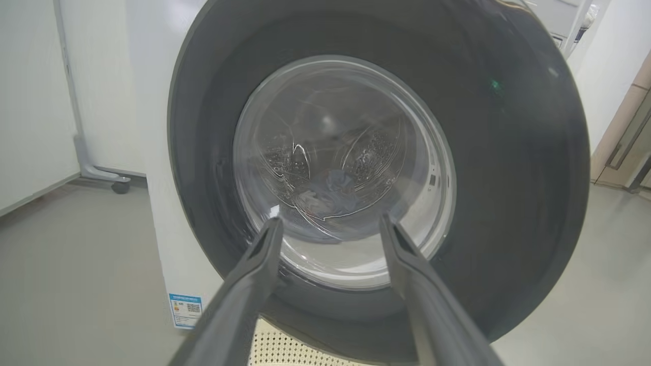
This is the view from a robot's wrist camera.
Work out how far the point at column 497, row 243 is from the camera's viewpoint. (Unit: cm) Use a full sentence. -> The point at column 497, row 243 has a depth from the camera of 22.1 cm.
distance from camera to the point at column 175, row 289 in cm? Use a full sentence. -> Looking through the camera, the point at column 175, row 289 is about 47.3 cm away.
I'd like the distance from the camera to the point at column 153, row 348. (Unit: cm) Use a full sentence. -> The distance between the lens and the point at column 153, row 348 is 45.5 cm.
